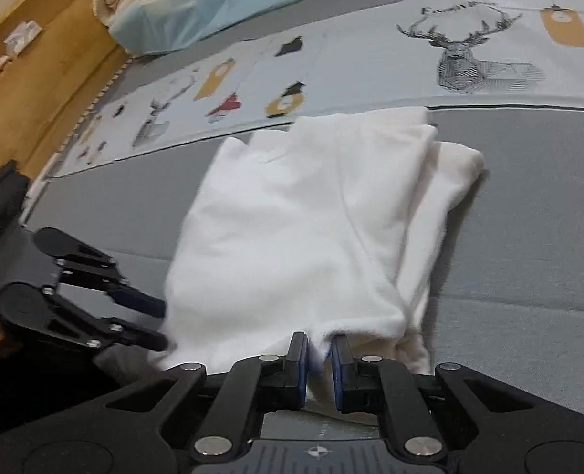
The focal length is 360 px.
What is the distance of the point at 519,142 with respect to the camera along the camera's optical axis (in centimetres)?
25.7

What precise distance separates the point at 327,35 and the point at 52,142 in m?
1.145

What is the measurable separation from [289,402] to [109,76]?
1557 mm

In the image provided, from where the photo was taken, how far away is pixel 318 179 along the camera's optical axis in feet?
0.927

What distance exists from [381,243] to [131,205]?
1.498ft

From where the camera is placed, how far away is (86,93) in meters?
1.192

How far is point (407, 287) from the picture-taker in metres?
0.201

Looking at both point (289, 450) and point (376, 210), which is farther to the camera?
point (376, 210)

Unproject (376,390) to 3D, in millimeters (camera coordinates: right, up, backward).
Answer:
(22, -40, -86)

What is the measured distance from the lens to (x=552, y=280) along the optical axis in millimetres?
192

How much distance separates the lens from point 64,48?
3.467 ft

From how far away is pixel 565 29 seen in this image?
0.296 meters

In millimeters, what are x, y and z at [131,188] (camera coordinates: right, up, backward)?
(-283, 88, -582)

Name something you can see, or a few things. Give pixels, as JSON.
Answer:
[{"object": "pale printed band", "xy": [489, 58]}, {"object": "wooden side board", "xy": [12, 81]}]

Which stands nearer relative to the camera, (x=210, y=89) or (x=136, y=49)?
(x=210, y=89)

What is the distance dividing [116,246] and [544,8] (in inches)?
28.49

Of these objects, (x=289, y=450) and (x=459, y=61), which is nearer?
(x=289, y=450)

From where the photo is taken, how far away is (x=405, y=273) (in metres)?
0.213
